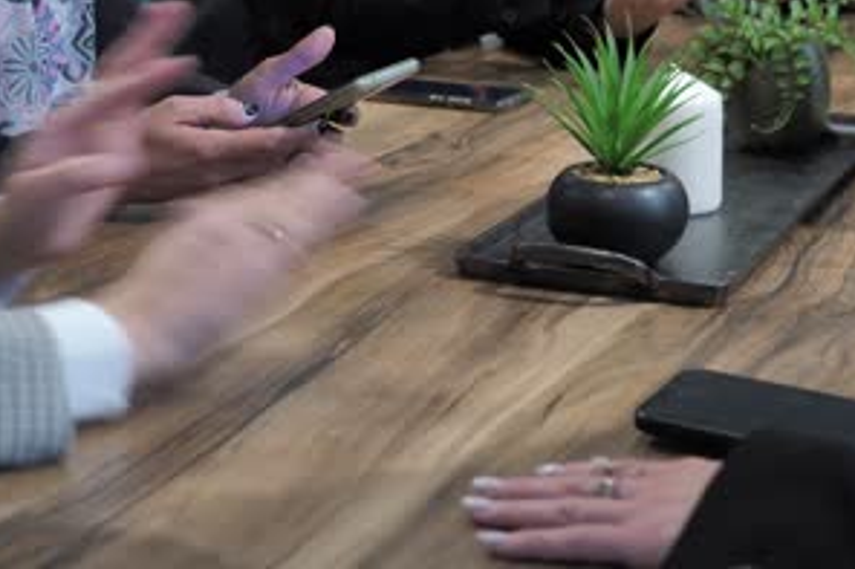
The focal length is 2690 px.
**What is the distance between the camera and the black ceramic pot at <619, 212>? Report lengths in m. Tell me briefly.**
1.51 m from the camera.

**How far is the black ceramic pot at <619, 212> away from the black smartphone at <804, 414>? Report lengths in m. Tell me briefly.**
About 0.23 m.

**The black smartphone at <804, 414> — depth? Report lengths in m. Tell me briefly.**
Somewhere near 1.31 m.

